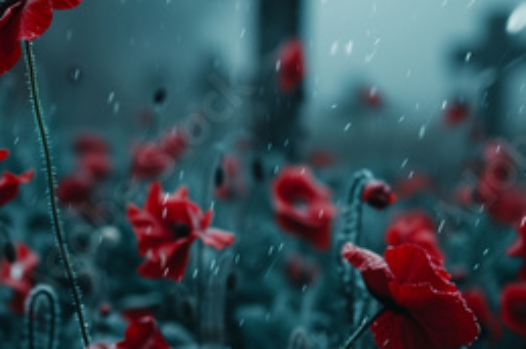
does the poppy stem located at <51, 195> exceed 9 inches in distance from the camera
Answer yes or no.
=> yes
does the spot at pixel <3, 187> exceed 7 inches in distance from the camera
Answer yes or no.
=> yes
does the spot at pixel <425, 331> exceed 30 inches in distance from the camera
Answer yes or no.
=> no
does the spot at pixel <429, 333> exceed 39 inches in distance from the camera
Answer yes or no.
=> no
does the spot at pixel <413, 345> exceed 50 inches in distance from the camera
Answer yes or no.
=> no
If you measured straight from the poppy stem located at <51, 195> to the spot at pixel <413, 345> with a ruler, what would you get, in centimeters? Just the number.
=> 20.9
